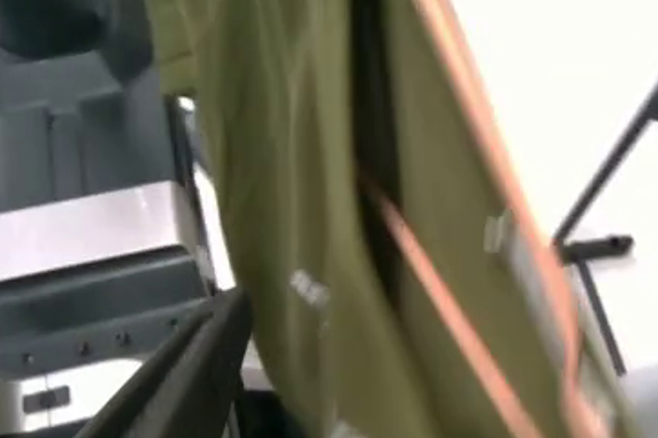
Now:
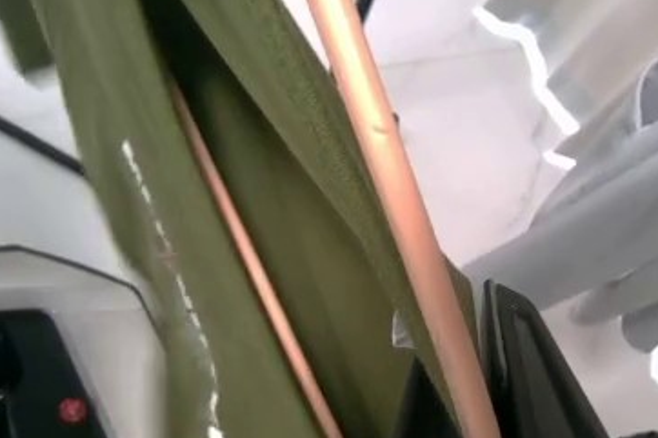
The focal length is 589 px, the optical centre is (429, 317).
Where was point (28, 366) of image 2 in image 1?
out of view
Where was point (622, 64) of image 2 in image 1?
out of view
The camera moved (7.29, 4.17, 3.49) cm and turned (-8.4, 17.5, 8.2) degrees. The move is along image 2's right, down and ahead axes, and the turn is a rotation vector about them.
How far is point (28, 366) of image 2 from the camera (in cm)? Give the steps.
Match in image 1: out of view, so can't triangulate
Depth by eye ≈ 67.7 cm
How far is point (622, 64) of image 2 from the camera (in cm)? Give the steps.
Match in image 1: out of view, so can't triangulate
Depth by eye ≈ 124.2 cm
